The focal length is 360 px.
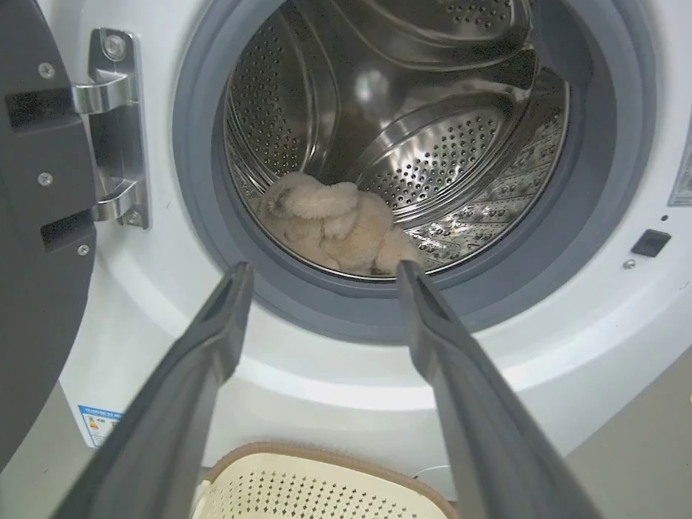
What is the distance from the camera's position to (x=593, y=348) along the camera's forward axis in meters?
0.340

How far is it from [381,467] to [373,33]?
59.9cm

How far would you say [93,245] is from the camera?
231 millimetres

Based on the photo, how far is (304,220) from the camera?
456 mm

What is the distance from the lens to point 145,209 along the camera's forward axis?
27.0 cm

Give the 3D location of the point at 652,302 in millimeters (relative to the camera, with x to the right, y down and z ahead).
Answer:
(259, 37, 311)

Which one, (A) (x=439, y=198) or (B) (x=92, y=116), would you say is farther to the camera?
(A) (x=439, y=198)

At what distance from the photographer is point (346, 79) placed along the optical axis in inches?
22.51

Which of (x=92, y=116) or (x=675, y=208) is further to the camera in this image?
(x=675, y=208)

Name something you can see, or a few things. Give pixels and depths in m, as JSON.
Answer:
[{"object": "plush laundry", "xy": [336, 225], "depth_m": 0.469}]

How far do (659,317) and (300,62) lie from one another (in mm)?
539

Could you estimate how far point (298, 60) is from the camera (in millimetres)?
536

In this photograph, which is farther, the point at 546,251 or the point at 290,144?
the point at 290,144

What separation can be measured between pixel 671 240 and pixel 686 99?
112 millimetres

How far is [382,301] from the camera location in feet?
1.267

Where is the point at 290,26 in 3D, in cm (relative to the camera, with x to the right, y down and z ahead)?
(-8.3, -34.3, 50.8)

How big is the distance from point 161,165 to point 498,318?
31.4 cm

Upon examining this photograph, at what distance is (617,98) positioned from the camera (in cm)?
22.5
